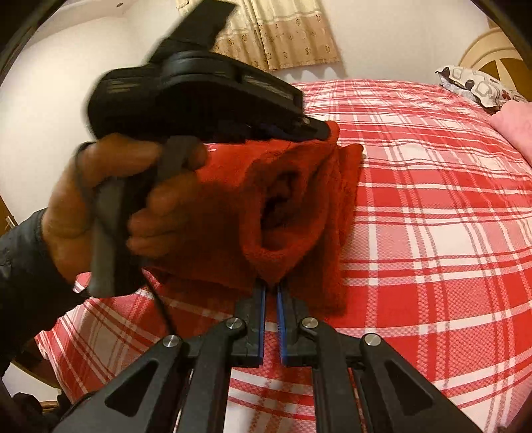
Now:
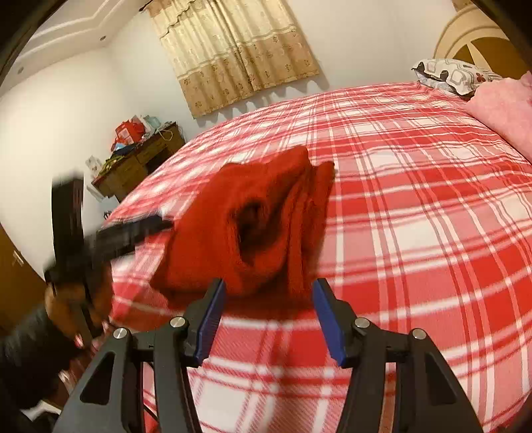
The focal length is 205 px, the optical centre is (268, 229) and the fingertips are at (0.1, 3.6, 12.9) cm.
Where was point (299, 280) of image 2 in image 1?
[333, 277]
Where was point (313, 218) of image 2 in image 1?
[344, 203]
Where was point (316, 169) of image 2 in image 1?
[343, 149]
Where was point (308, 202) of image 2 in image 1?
[341, 182]
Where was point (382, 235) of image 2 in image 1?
[418, 234]
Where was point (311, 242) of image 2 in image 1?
[342, 231]
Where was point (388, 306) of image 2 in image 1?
[428, 317]
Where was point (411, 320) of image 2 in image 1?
[449, 335]
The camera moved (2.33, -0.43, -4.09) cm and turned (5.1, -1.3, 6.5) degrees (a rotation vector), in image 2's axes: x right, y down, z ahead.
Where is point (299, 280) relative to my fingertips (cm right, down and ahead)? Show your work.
Match in image 1: (333, 277)
Lens distortion: small
Corrected for the turn = (333, 277) rotated by (-5.1, 1.3, -6.5) degrees = (346, 289)
Parallax in x = 346 - 299 = 47 px
Pixels from centre = 346 - 268 = 78 px
Depth = (focal length * move right - pixels from centre * move ahead) / parallax = (205 * 2.33 - 78 * (-4.09)) / 47 = (477.65 - (-319.02)) / 47 = 796.67 / 47 = 17.0 cm
Right of the camera ≈ 2.6 cm
Down from the camera ≈ 4.4 cm
Offset = (right, down, depth) - fingertips = (2.6, 4.4, 17.0) - (0.1, 3.6, 12.9) = (2.5, 0.8, 4.1) cm
Would the fingertips close on that exact spot? no
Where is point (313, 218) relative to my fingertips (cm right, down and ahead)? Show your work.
Match in image 1: (344, 203)
Lens distortion: too large to triangulate
Estimated depth ≈ 22.3 cm
Right of the camera = (x - centre x) * depth / focal length = (313 - 268) * 22.3 / 205 = 4.9 cm
Down from the camera = (y - centre y) * depth / focal length = (218 - 229) * 22.3 / 205 = -1.2 cm
Offset = (right, down, depth) - fingertips = (4.9, -1.2, 22.3) - (0.1, 3.6, 12.9) = (4.8, -4.8, 9.4) cm
Would the fingertips close on that exact spot? no
